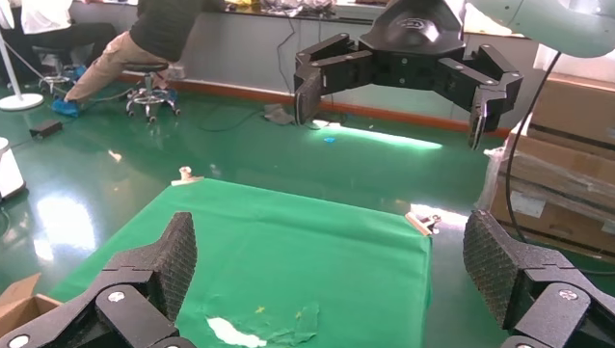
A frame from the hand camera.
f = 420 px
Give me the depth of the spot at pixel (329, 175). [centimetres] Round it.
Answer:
250cm
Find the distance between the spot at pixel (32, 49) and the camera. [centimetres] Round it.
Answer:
368cm
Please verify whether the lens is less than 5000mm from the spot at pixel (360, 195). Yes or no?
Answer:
yes
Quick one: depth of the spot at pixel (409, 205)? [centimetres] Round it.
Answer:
224cm
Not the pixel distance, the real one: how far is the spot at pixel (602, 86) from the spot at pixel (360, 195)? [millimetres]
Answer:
1185mm
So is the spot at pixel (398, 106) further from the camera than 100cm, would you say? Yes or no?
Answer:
yes
